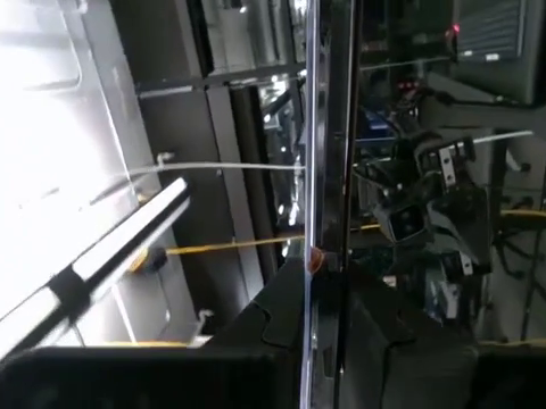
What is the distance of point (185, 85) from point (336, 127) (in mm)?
3666

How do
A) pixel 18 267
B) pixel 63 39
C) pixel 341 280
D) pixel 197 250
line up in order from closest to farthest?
pixel 341 280 < pixel 18 267 < pixel 63 39 < pixel 197 250

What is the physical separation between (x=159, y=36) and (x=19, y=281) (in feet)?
7.751

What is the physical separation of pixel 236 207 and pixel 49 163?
1.690 m

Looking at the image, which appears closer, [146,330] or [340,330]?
[340,330]

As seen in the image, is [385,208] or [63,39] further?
[63,39]

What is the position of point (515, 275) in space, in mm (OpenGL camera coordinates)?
(2116, -619, -3123)

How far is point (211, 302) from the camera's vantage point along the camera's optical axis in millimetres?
4200

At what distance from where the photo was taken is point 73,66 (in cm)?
286.4

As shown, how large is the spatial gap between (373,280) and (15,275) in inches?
105.06

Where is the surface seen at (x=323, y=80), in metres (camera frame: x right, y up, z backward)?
(0.011, 0.028, -0.083)

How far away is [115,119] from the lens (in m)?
3.276

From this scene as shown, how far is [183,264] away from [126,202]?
1085 millimetres

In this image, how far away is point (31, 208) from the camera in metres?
2.385

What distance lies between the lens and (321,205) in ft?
0.285

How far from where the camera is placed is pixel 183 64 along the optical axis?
3426 millimetres

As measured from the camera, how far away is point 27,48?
248.6 centimetres

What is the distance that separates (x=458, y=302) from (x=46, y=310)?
2045mm

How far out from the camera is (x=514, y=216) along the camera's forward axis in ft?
7.519

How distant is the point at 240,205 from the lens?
372.3 cm

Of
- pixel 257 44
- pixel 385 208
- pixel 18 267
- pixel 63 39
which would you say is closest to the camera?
pixel 385 208

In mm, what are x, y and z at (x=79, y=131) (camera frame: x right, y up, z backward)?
(-1499, 567, -2871)

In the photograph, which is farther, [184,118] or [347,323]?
[184,118]
